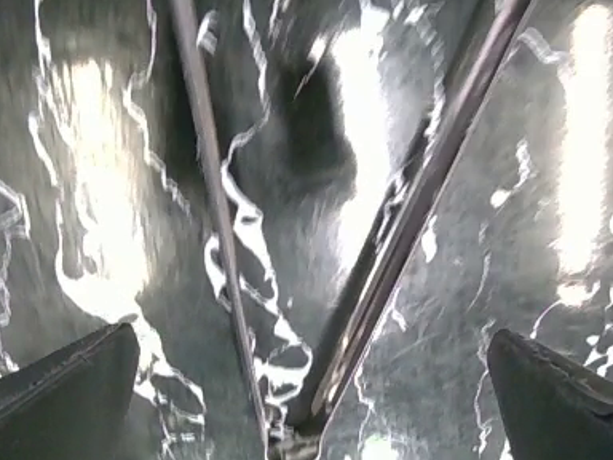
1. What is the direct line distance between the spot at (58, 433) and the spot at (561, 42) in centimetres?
The distance is about 20.8 cm.
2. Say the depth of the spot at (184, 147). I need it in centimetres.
It's 22.3 cm away.
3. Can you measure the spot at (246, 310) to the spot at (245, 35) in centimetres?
Best guess: 10.2 cm.
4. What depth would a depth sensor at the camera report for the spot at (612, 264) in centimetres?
Somewhere near 25.7 cm.
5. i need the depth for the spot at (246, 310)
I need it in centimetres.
The depth is 24.5 cm.
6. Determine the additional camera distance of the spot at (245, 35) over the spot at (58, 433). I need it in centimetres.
10.9 cm, approximately.
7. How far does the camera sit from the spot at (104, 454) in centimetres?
Somewhere near 12.7 cm.
